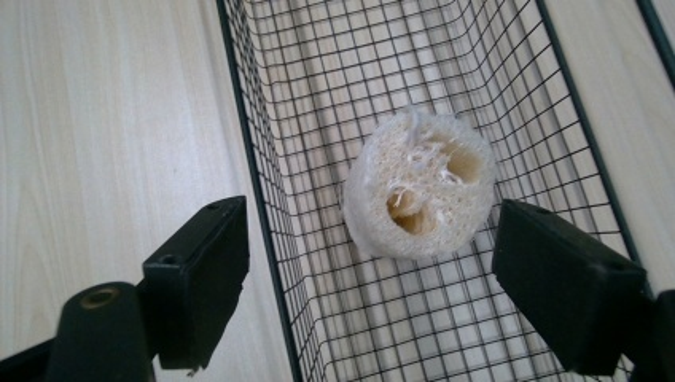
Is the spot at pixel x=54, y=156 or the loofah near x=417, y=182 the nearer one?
the loofah near x=417, y=182
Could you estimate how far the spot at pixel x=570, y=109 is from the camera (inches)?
9.1 in
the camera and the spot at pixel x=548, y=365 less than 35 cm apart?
yes
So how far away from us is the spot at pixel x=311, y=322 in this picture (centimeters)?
21.4 cm
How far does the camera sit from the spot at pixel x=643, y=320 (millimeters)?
63 mm
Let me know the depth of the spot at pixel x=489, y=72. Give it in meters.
0.236 m
